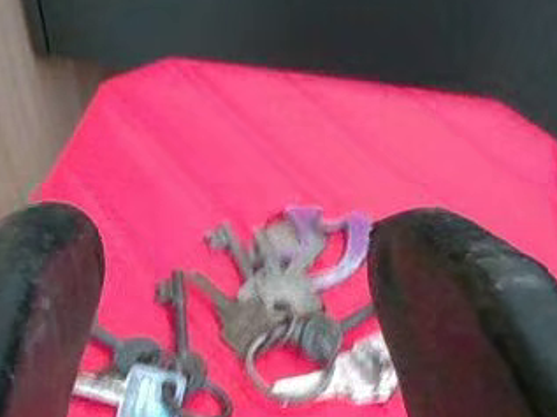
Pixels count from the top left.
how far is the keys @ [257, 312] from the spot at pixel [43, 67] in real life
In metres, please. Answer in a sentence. The estimated distance from the keys @ [257, 312] to the spot at pixel [43, 67] is 0.679m.
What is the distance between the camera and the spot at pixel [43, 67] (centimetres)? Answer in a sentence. Measured from the camera, the spot at pixel [43, 67] is 86.5cm away.
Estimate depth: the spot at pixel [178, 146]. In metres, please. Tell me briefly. The spot at pixel [178, 146] is at a depth of 0.381m.
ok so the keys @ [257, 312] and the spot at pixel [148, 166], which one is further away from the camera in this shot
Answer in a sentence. Comparing the keys @ [257, 312] with the spot at pixel [148, 166], the object at greater depth is the spot at pixel [148, 166].
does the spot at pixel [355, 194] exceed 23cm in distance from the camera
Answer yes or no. Yes.
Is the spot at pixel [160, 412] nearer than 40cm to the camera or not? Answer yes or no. Yes.
